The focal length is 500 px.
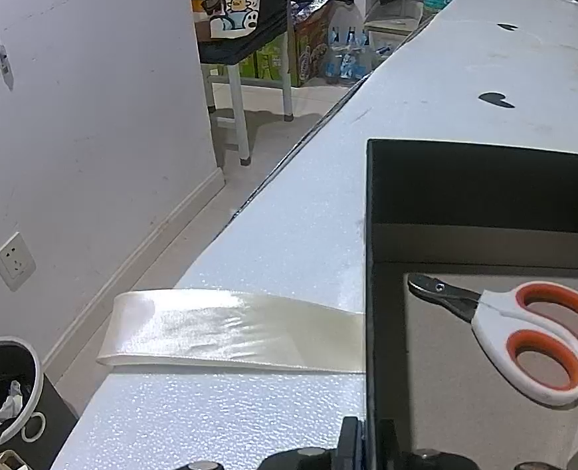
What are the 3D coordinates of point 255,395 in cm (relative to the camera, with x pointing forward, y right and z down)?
(18.6, -1.4, 6.2)

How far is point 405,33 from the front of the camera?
2.030 metres

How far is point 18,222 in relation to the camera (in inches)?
36.19

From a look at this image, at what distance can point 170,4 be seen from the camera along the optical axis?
1140mm

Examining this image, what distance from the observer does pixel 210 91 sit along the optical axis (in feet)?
6.349

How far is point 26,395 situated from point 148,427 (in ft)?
2.667

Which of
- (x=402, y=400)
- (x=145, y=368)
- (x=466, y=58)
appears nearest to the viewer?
(x=402, y=400)

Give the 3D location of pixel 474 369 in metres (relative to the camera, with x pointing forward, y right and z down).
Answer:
(0.183, 0.074, 0.053)

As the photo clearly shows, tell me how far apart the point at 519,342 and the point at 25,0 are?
0.989 metres

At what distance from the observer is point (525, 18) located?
590 millimetres

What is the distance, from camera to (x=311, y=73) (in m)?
2.144

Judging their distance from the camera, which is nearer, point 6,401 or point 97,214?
point 6,401

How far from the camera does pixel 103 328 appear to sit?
3.843 ft

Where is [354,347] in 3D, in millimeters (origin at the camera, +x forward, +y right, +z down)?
(198, 27, 46)

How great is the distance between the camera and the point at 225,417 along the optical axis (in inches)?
7.07

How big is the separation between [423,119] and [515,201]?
0.545 ft

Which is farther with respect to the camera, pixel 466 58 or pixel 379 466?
pixel 466 58

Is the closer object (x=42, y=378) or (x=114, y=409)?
(x=114, y=409)

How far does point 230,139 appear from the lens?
1.762 m

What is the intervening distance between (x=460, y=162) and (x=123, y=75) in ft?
3.476

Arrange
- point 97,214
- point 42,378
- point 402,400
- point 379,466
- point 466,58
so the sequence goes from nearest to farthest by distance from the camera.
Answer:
point 379,466
point 402,400
point 466,58
point 42,378
point 97,214

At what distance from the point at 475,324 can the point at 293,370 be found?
7.8cm

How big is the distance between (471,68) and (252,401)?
38.2 centimetres
